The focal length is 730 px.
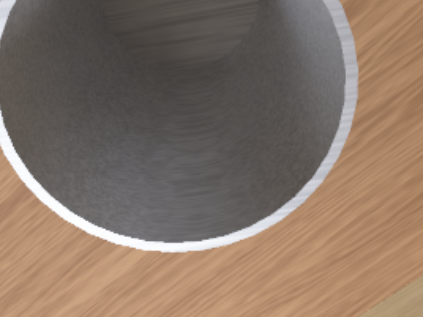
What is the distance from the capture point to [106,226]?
200 mm

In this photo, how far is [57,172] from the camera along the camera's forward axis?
0.662ft

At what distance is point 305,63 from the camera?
215 mm

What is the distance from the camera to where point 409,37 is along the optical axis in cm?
28.3

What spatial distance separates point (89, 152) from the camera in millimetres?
219

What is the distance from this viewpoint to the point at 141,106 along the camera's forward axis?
255 millimetres

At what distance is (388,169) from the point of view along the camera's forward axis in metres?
0.31

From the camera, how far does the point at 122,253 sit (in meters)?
0.33
